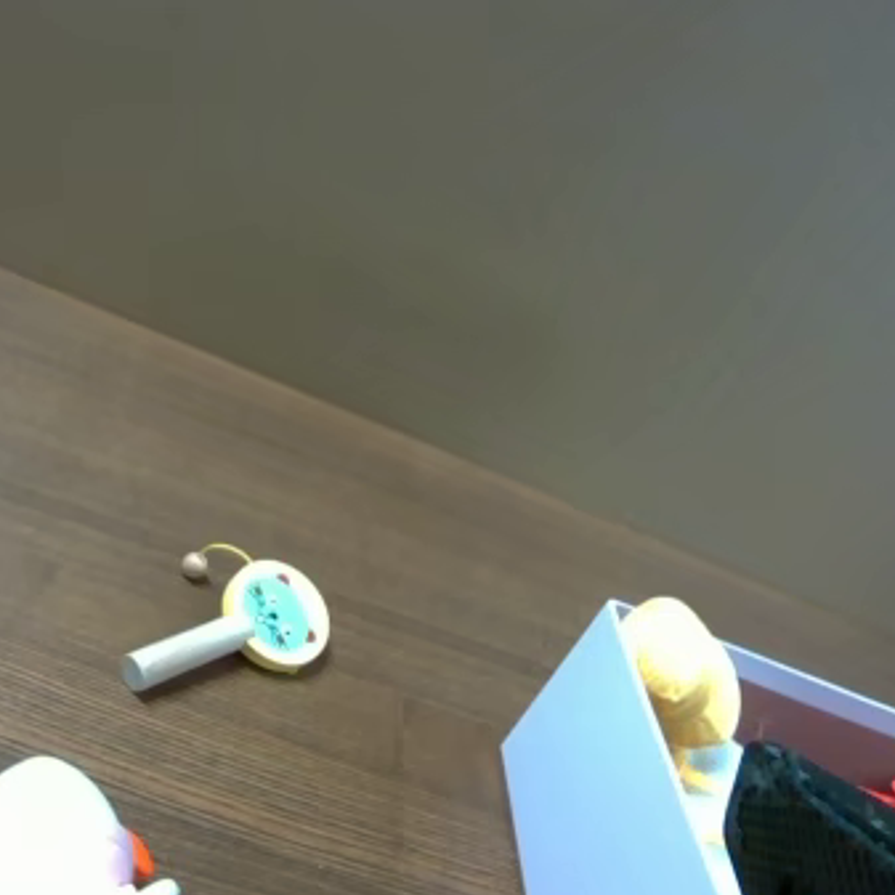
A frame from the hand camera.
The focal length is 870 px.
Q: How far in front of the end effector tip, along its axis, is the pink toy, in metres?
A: 0.071
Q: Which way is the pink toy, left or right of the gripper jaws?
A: left
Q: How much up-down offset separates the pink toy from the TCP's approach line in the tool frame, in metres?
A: down: 0.107
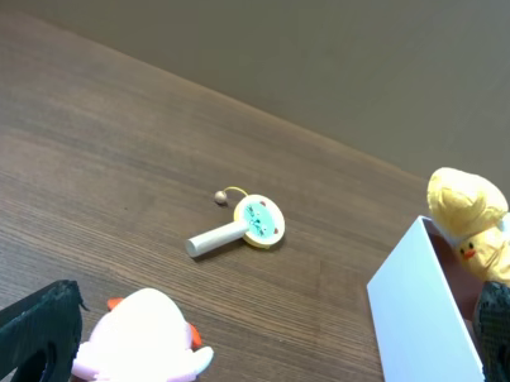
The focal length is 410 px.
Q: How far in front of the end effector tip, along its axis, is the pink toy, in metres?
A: 0.072
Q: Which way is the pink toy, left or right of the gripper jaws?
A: left
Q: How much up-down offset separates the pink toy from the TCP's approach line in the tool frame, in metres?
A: down: 0.107
